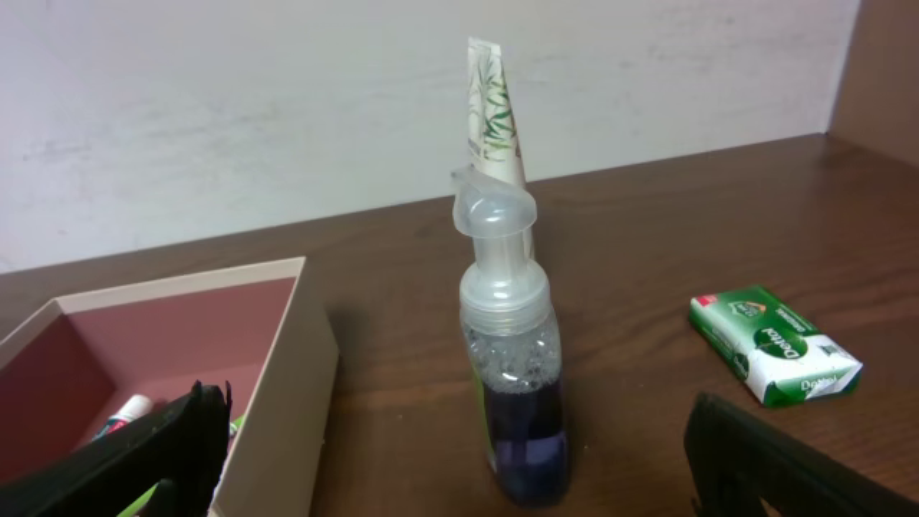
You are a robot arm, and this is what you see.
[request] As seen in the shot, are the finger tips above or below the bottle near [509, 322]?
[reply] The finger tips appear below the bottle near [509, 322] in the shot.
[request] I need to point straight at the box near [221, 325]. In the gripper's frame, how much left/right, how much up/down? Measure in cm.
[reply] To center the box near [221, 325] on the tool axis, the gripper moves 17.8 centimetres to the left and 12.2 centimetres down.
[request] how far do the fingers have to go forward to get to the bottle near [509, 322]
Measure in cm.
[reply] 9.4 centimetres more.
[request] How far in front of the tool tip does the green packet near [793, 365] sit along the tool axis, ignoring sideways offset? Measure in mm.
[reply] About 151 millimetres, forward only.
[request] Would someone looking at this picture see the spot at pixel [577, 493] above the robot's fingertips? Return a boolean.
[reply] False.
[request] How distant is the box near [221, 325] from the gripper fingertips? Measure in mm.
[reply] The gap is 311 millimetres.
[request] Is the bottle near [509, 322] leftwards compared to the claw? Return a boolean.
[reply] false
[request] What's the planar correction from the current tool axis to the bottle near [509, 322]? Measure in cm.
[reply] Aligning the claw with the bottle near [509, 322] in the gripper's frame takes 2.2 centimetres to the right and 3.4 centimetres down.
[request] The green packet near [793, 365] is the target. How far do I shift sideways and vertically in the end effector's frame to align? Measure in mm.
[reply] Move 198 millimetres to the right and 100 millimetres down.
